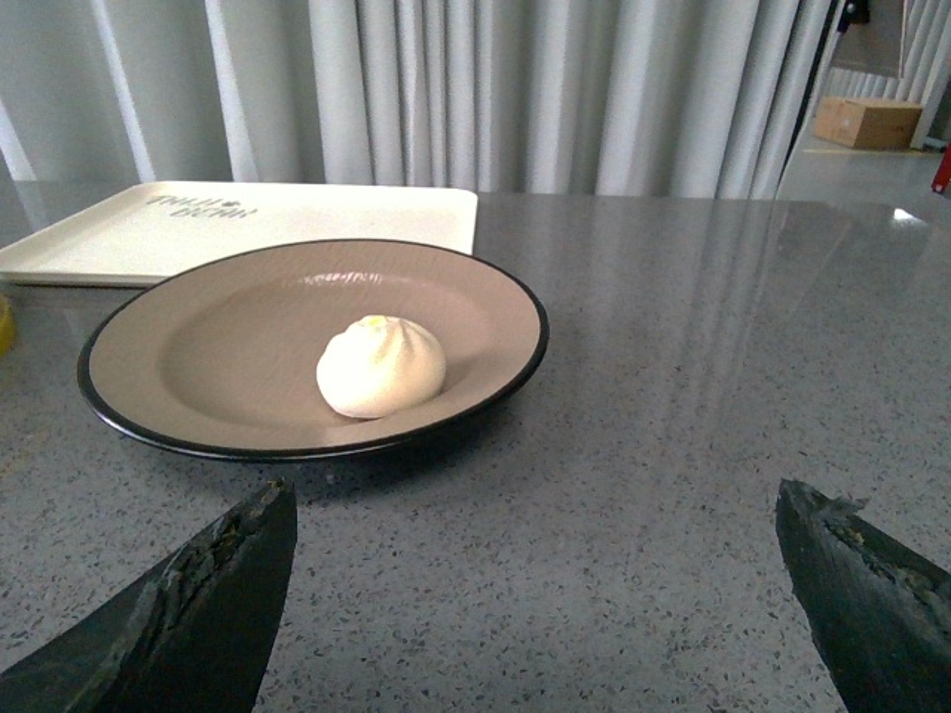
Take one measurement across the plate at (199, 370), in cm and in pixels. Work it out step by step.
Physical size ≈ 21.1 cm
Edges: (80, 381), (545, 319)
Size in the image = sqrt((545 - 80)^2 + (381 - 319)^2) = 469 px
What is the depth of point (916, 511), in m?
0.26
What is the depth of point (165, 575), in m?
0.07
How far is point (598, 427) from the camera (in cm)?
30.8
